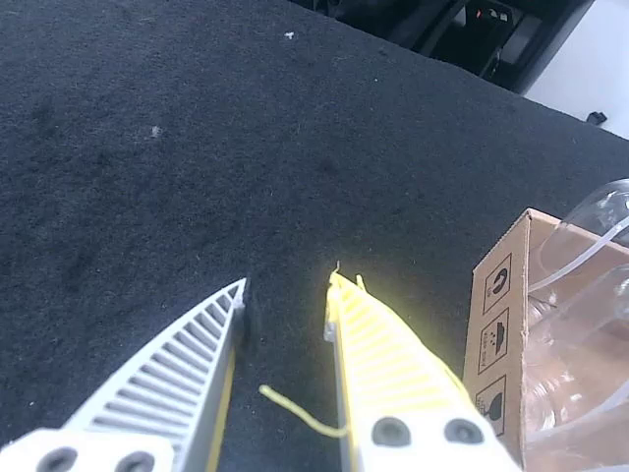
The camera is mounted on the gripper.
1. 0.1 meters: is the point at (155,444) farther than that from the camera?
nope
